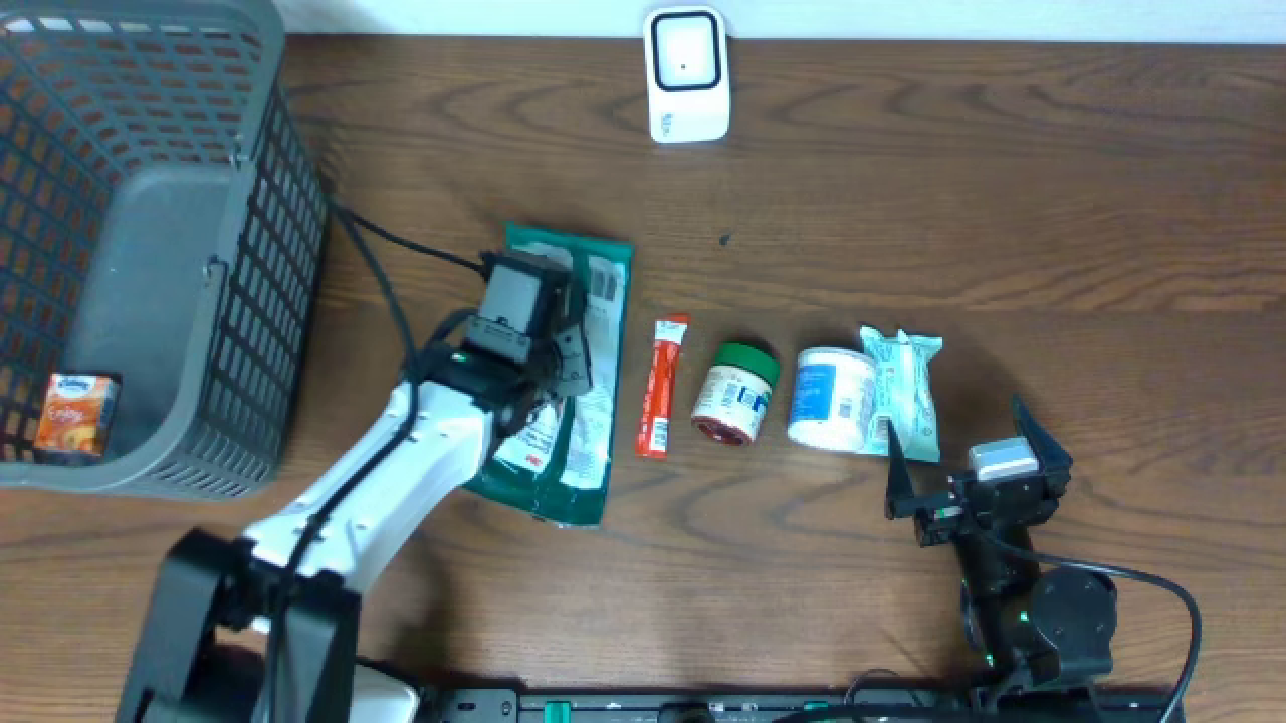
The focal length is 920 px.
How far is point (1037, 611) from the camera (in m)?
0.592
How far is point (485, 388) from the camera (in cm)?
60.1
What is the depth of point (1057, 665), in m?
0.585
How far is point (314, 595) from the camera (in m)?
0.425
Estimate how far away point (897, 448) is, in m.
0.739
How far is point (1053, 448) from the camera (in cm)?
70.2
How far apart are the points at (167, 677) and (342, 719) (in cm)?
8.8
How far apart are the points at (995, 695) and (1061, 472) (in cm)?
18.0
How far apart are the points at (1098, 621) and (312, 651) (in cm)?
47.6
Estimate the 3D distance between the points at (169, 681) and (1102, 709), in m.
0.584
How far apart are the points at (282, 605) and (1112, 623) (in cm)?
50.0
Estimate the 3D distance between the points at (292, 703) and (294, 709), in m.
0.003
